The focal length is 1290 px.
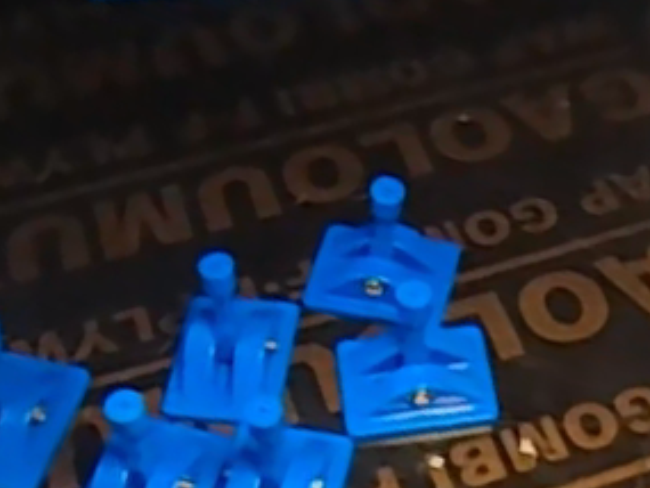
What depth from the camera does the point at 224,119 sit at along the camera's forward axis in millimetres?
468

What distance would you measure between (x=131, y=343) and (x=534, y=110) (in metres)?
0.166

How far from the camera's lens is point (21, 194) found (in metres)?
0.449

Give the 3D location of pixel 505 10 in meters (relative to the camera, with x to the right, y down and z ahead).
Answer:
(0.070, -0.091, 0.498)

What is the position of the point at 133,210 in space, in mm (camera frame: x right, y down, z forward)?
(-65, -11, 442)

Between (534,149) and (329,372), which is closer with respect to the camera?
(329,372)

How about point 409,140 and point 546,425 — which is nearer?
point 546,425

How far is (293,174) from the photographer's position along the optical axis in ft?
1.458

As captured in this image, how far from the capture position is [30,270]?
1.393 ft

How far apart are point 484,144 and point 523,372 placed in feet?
0.329

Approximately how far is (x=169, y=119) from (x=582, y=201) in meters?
0.153

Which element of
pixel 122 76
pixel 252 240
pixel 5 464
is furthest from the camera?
pixel 122 76

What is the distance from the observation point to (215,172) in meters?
0.448

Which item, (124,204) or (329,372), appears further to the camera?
(124,204)

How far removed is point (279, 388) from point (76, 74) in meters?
0.171

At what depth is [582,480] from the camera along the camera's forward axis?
1.173 ft

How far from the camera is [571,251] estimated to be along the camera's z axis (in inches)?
16.23

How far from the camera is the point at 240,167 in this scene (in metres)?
0.449

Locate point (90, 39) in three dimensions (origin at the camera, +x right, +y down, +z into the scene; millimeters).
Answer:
(-91, -79, 502)

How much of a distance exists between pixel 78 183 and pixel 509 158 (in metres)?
0.151

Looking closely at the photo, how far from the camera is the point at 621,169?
1.427ft

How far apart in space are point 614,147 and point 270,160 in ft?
0.393

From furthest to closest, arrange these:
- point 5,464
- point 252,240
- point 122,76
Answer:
point 122,76, point 252,240, point 5,464
